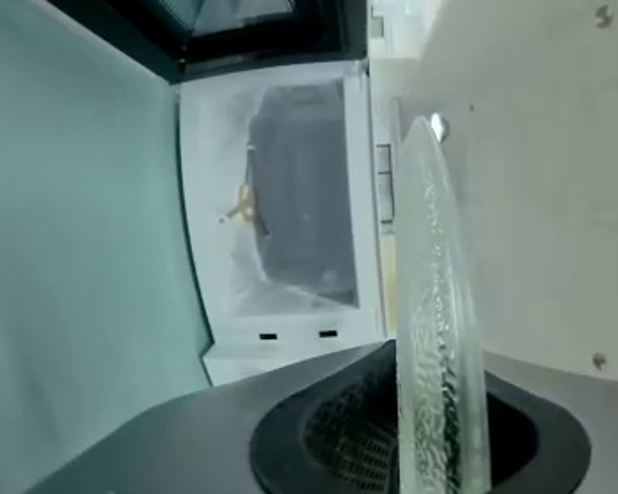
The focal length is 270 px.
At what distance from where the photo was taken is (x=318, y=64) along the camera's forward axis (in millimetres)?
267

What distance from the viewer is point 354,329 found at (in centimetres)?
32.8

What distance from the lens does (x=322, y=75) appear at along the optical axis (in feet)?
0.892

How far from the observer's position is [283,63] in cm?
27.0

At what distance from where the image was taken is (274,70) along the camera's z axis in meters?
0.285

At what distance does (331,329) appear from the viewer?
13.40 inches

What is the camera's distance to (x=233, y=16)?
20.4 cm
